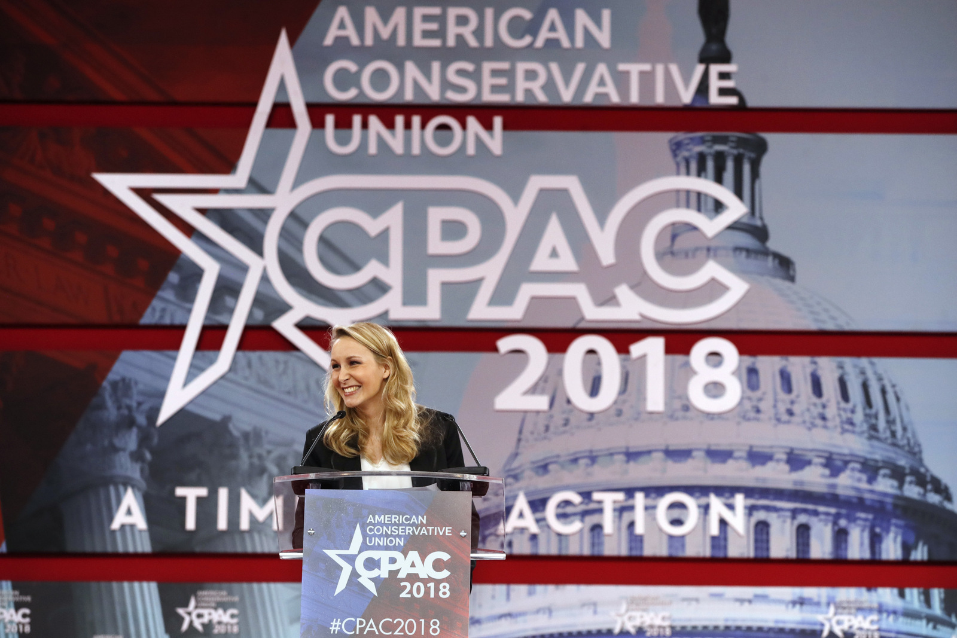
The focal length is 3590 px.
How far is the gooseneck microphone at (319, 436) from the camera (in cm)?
1007.6
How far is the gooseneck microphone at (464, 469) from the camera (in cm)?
980.5
